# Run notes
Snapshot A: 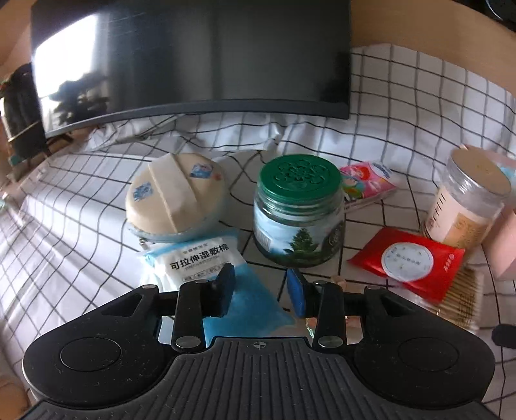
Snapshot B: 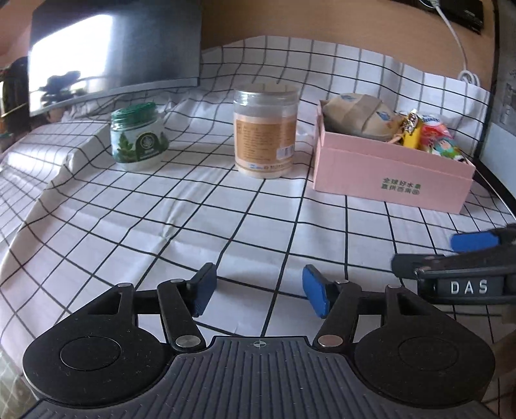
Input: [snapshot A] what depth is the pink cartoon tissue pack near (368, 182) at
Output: 25.4 centimetres.
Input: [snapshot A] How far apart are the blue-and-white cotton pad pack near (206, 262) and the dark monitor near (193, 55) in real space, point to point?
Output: 26.0 centimetres.
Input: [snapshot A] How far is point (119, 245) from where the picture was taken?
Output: 22.4 centimetres.
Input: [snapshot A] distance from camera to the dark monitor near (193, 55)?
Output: 25.7 centimetres.
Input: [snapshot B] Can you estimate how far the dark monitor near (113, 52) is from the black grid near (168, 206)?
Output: 39.9 centimetres.
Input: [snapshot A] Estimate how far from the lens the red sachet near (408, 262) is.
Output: 17.5 centimetres.
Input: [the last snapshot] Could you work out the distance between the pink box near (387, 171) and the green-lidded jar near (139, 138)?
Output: 28.6 centimetres.
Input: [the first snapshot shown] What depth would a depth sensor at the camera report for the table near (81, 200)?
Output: 26.1 centimetres.
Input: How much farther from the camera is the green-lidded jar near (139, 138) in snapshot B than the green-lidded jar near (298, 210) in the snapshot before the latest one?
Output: 9.9 centimetres.
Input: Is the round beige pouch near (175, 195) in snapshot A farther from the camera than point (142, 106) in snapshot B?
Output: No.
